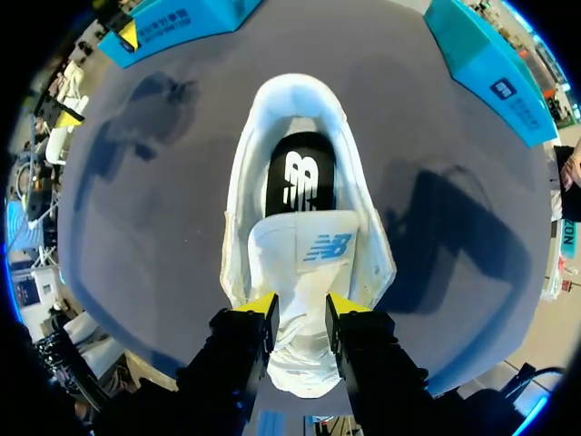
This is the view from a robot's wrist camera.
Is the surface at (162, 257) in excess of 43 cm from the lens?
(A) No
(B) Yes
A
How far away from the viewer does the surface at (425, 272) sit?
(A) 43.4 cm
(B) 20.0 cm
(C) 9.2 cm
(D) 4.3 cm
B
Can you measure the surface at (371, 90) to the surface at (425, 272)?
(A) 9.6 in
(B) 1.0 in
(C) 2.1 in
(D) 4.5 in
A
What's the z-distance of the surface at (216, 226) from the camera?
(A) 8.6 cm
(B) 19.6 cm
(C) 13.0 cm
B
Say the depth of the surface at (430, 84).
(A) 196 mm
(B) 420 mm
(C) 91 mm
A
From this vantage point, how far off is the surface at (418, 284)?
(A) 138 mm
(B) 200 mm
B
